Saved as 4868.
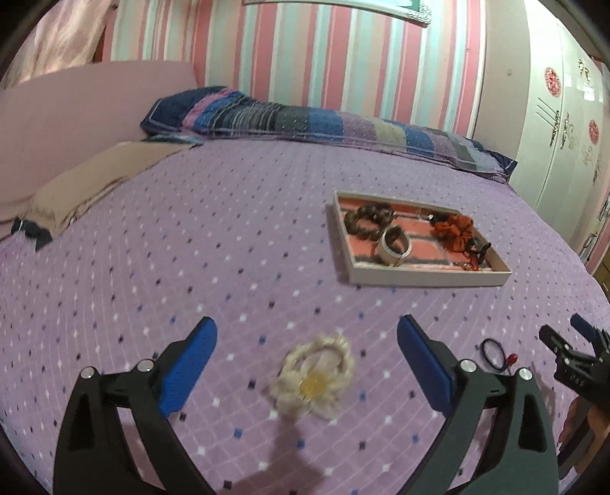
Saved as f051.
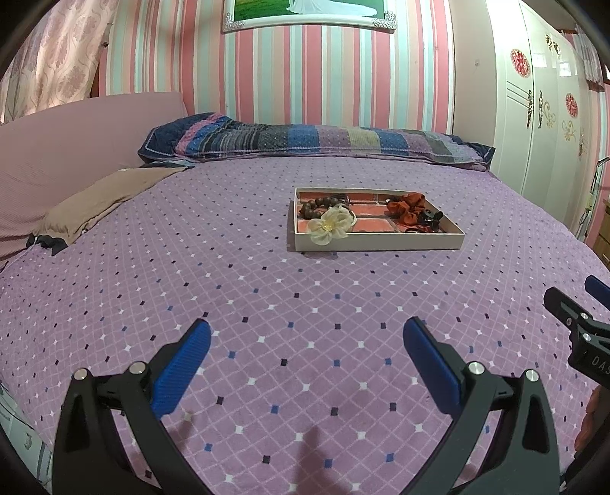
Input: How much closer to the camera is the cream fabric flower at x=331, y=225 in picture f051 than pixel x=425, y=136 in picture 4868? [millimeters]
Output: 657 mm
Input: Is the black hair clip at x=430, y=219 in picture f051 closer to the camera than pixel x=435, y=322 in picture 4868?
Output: nope
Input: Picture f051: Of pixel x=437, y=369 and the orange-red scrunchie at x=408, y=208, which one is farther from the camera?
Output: the orange-red scrunchie at x=408, y=208
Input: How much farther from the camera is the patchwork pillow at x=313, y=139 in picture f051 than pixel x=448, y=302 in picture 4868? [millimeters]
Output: 840 mm
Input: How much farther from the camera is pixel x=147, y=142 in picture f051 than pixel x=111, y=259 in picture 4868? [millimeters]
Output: 814 mm
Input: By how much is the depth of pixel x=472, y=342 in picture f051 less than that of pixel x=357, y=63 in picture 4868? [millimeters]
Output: 1038 mm
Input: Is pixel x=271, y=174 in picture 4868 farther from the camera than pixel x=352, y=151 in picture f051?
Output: nope
